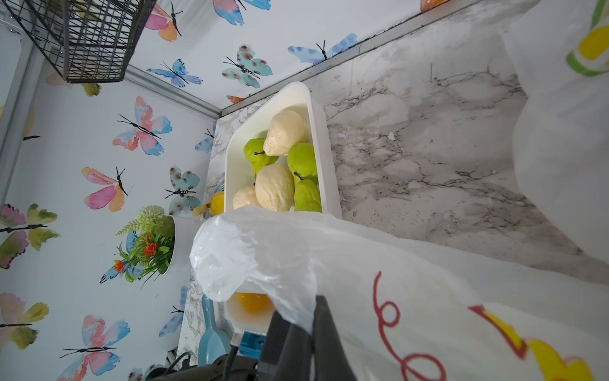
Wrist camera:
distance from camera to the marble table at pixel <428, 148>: 268 millimetres
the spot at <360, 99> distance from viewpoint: 348 millimetres
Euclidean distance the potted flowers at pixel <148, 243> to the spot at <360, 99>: 501 millimetres
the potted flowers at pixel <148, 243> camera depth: 453 millimetres
